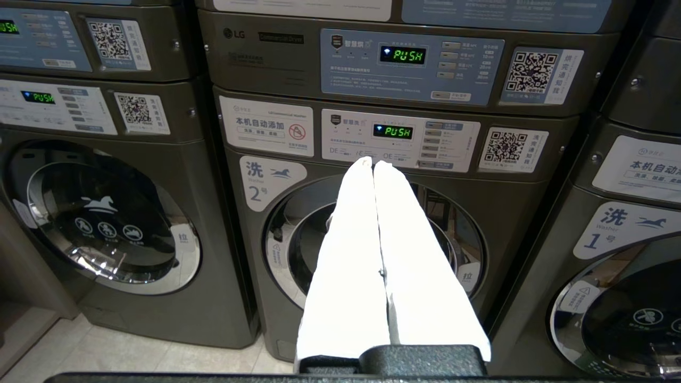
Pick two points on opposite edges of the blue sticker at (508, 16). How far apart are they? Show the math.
Real size ≈ 28.2 cm
Endpoints: (402, 16), (605, 16)
Apparent size = 605 − 402 = 203 px
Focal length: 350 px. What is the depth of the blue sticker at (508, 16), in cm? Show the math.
Depth = focal length × real size / apparent size = 350 × 28.2 / 203 = 48.6 cm
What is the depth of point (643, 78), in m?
0.53
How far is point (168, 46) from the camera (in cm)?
63.7
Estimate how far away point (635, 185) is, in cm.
60.4
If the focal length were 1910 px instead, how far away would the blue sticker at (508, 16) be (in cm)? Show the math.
Depth = focal length × real size / apparent size = 1910 × 28.2 / 203 = 265.3 cm
